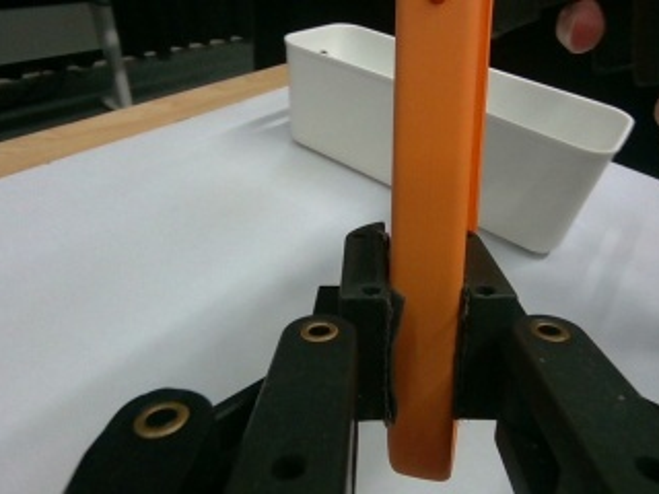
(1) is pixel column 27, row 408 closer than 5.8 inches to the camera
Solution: No.
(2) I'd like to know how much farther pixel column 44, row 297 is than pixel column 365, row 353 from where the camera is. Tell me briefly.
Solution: Approximately 7.5 inches.
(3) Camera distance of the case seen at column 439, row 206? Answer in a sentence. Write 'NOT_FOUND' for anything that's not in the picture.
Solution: The case seen at column 439, row 206 sits about 3.0 inches away.
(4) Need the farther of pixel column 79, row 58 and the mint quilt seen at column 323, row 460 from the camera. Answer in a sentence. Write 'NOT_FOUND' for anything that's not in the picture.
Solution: NOT_FOUND
